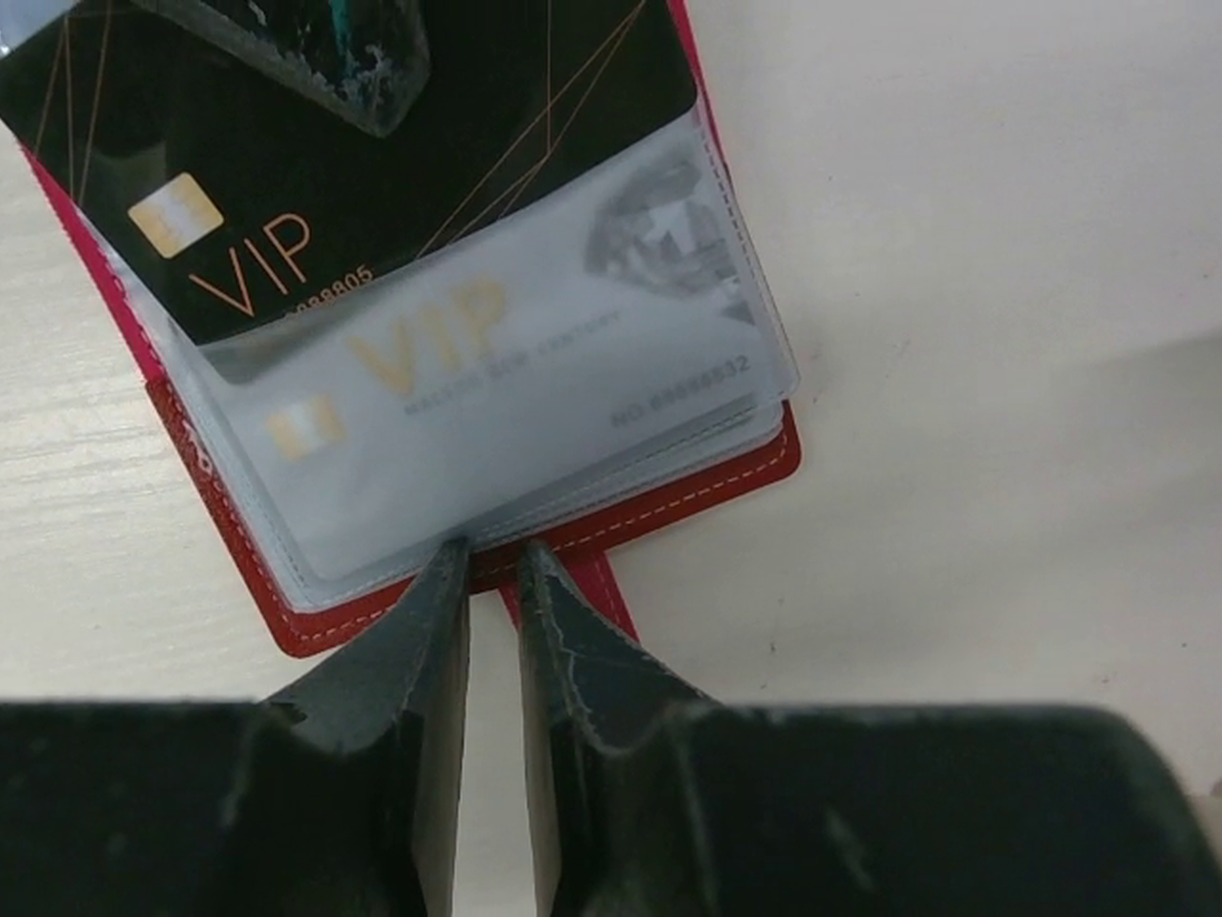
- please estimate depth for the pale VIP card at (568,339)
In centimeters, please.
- 13.2 cm.
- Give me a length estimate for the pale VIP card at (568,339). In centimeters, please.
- 8.6 cm.
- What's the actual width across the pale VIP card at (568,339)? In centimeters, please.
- 4.2 cm.
